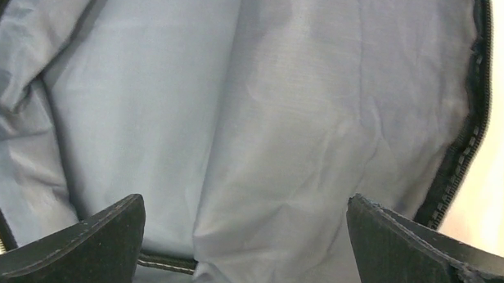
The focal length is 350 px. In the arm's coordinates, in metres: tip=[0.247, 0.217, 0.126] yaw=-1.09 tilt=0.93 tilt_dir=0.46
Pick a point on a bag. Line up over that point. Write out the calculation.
Bag: at (249, 92)
Where the gripper would land: (243, 192)
Offset right in the image ≈ 0.004 m
Offset up in the image ≈ 0.058 m
Image right, in the arm's axes = (cos(yaw), sin(yaw)) = (cos(-1.09), sin(-1.09)) = (0.462, -0.887)
Image up, in the arm's axes = (-sin(yaw), cos(yaw)) = (0.887, 0.462)
Move = offset right * image right + offset up * image up = 0.004 * (0.462, -0.887) + 0.058 * (0.887, 0.462) = (0.053, 0.023) m
New position = tip + move = (0.247, 0.217) + (0.053, 0.023) = (0.300, 0.240) m
Length of the move = sqrt(0.053^2 + 0.023^2) = 0.058 m
Lined up already (within 0.02 m)? 0.058 >= 0.02, so no
